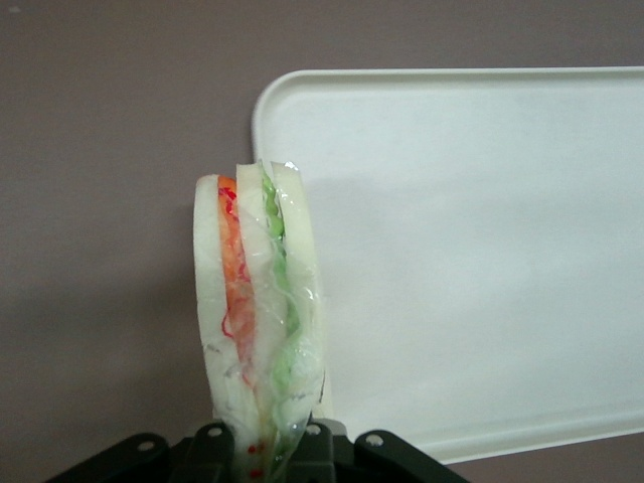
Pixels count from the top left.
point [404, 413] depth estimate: 275 mm
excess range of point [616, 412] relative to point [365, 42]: 40 mm
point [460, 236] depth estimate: 275 mm
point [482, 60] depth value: 275 mm
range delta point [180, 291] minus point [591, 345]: -45 mm
